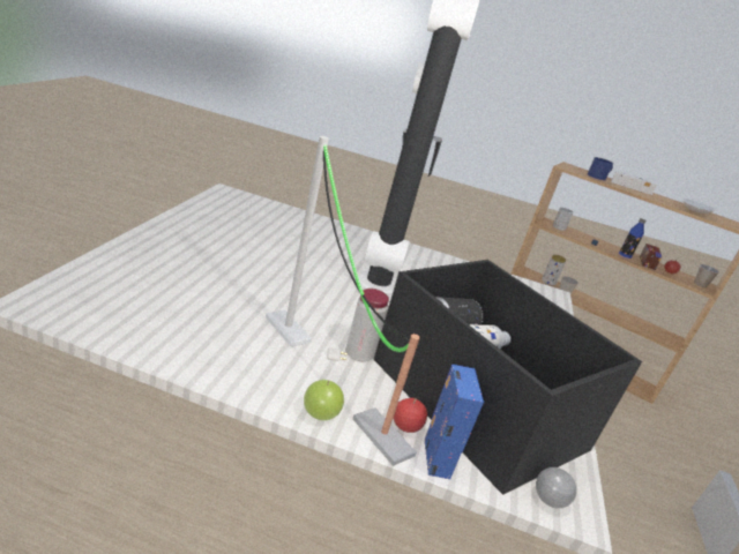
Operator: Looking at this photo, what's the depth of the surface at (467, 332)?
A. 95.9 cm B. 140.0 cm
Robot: A
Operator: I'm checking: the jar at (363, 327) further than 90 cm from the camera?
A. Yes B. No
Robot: A
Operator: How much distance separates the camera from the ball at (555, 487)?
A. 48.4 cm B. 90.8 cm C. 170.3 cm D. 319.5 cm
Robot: B
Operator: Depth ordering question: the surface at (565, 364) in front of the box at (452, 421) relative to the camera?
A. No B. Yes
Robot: A
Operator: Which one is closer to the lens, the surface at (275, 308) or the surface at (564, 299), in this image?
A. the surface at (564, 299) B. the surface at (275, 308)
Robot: B
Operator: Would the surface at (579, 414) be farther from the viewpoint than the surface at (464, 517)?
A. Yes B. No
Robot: B
